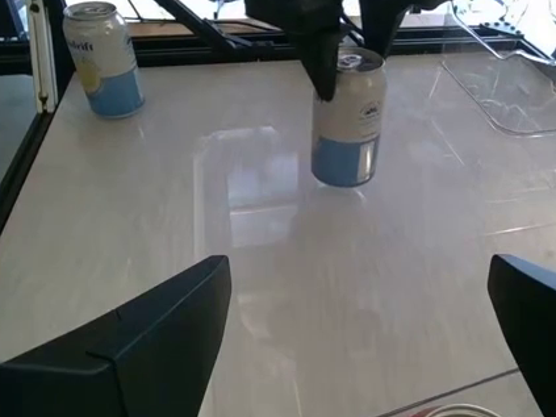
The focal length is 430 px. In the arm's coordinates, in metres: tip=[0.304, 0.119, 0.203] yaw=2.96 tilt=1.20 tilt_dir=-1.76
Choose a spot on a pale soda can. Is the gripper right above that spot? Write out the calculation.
Pale soda can: at (347, 128)
Where the gripper would land: below the image
Offset right in the image ~ 0.012 m
Offset up in the image ~ 0.252 m
Image right, in the arm's axes = (cos(yaw), sin(yaw)) = (cos(2.96), sin(2.96)) = (-0.984, 0.181)
Image up, in the arm's axes = (-sin(yaw), cos(yaw)) = (-0.181, -0.984)
Move = offset right * image right + offset up * image up = 0.012 * (-0.984, 0.181) + 0.252 * (-0.181, -0.984) = (-0.057, -0.246) m
Target = tip + move = (0.304, 0.119) + (-0.057, -0.246) = (0.247, -0.127) m
Distance to move = sqrt((-0.057)**2 + (-0.246)**2) = 0.253 m
Lined up (within 0.02 m)? 0.253 >= 0.02, so no
